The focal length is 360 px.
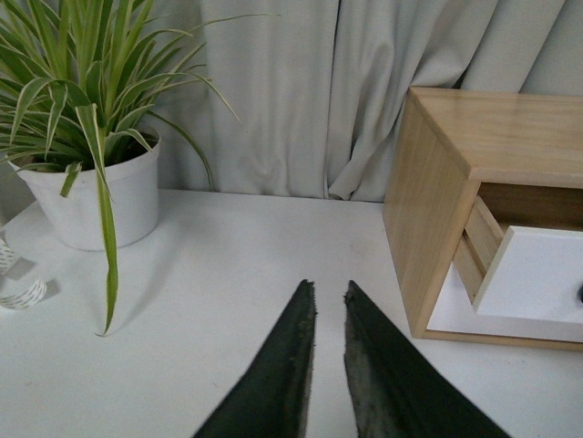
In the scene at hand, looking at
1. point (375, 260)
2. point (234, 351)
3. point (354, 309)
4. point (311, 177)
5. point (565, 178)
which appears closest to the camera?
point (354, 309)

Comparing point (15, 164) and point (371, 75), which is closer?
point (15, 164)

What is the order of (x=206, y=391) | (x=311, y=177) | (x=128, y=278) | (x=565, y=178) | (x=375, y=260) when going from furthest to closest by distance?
(x=311, y=177) → (x=375, y=260) → (x=128, y=278) → (x=206, y=391) → (x=565, y=178)

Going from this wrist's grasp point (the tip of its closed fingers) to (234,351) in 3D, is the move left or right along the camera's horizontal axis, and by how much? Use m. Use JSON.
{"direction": "left", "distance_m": 0.070}

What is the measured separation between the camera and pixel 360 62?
0.467 m

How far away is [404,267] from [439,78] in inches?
10.37

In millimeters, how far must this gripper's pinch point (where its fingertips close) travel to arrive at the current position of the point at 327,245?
440

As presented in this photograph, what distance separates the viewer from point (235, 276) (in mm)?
474

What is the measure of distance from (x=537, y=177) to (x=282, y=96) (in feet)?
1.193

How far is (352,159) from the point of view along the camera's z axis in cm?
56.3

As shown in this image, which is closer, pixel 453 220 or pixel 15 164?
pixel 453 220

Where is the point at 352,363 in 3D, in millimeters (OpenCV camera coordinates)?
(15, 35, 91)

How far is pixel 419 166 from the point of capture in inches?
16.58

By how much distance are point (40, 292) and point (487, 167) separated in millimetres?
487

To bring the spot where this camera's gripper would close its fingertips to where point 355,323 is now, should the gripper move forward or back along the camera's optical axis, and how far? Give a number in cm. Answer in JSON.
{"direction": "back", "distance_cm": 1.8}

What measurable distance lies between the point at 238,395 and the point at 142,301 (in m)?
0.410

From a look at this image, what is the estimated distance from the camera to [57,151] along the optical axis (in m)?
0.395

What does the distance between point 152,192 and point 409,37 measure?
39.9cm

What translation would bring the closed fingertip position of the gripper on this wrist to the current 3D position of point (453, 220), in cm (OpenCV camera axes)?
(12.9, -2.2, 21.1)

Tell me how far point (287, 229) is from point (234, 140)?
0.542ft

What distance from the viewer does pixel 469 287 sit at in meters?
0.292

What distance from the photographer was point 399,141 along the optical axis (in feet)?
1.734

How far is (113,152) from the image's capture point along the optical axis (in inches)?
17.29

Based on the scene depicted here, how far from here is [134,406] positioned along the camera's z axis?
1.077ft

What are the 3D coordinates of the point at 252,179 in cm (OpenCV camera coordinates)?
(-6.7, -7.8, 63.5)

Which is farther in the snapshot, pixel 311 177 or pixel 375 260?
pixel 311 177

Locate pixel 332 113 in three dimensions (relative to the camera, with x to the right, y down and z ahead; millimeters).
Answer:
(60, -159, 524)
